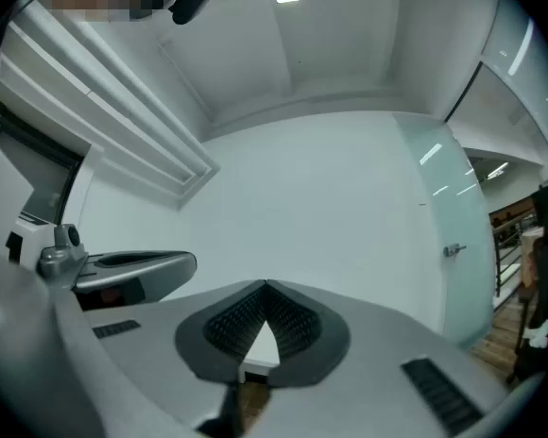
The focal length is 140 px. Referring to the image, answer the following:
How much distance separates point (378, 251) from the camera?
823 millimetres

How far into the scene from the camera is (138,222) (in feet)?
3.165

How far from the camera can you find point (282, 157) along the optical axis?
1.109 m

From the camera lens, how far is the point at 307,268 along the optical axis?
0.919m

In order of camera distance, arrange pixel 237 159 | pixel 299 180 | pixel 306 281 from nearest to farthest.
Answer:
pixel 306 281 → pixel 299 180 → pixel 237 159

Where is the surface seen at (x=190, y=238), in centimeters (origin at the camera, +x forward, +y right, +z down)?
(118.9, -76.7, 18.6)

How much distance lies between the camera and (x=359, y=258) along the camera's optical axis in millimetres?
848

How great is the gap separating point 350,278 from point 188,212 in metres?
1.455

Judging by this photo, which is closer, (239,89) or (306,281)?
(306,281)

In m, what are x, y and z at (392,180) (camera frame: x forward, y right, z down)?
(0.864, 0.878, -0.270)

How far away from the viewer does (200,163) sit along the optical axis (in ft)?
3.997

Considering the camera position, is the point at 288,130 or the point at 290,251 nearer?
the point at 290,251

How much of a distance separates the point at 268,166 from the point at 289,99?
3.177 feet

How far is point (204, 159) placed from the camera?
114.8 centimetres

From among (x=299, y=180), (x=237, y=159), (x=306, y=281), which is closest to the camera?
(x=306, y=281)

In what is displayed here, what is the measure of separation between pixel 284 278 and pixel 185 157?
1326mm

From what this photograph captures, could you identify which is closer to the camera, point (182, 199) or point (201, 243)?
point (201, 243)

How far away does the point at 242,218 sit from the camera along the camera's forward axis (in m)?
1.095

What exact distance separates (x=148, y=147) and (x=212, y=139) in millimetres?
671

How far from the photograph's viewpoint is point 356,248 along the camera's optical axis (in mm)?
863

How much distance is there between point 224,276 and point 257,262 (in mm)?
303

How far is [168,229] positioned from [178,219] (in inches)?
5.77

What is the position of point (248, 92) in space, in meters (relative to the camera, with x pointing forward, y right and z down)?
(1.381, -0.295, -1.564)
